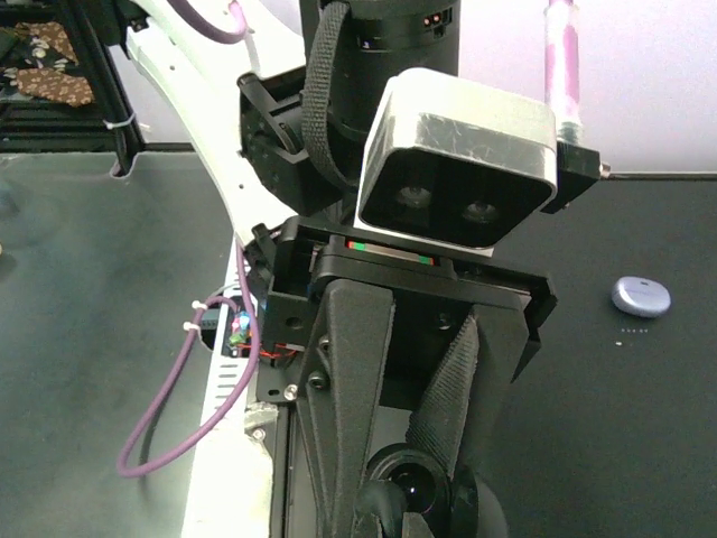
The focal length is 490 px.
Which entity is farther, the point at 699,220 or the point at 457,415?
the point at 699,220

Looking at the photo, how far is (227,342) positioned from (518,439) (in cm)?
30.1

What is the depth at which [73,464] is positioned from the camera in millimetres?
429

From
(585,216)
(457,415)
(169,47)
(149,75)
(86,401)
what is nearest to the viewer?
(457,415)

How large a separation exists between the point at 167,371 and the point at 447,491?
41.5cm

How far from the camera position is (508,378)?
147 millimetres

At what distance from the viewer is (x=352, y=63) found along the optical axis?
0.599 feet

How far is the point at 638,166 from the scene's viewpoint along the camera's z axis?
0.756 m

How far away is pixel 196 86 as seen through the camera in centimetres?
38.5

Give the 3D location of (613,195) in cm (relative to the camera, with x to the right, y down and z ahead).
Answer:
(36.4, -10.5, 67.3)

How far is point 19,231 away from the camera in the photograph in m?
0.603

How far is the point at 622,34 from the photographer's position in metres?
0.596

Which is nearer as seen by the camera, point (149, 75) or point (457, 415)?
point (457, 415)

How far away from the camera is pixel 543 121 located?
0.112 m

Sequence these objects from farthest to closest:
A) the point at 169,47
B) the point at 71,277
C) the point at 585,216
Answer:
the point at 585,216
the point at 71,277
the point at 169,47

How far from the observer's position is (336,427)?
5.41 inches

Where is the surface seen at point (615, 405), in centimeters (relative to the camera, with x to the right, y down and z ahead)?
(25.8, 13.6, 47.2)

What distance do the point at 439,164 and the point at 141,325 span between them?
487mm

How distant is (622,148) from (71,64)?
2.978 ft

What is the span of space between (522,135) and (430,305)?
0.204 feet

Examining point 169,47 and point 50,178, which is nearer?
point 169,47

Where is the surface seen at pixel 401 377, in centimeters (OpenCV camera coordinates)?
(1.6, 4.0, 17.8)

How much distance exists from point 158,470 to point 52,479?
0.289 ft
